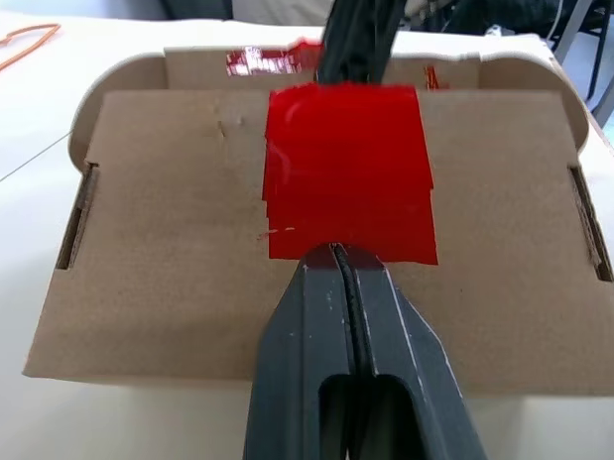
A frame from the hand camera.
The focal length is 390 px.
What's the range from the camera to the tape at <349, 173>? 11.0 cm
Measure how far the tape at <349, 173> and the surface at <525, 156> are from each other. 5.5 cm
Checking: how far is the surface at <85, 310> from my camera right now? 9.6 cm
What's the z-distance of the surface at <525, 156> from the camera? 11.8 cm
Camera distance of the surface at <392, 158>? 11.3 cm
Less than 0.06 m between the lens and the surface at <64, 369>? No
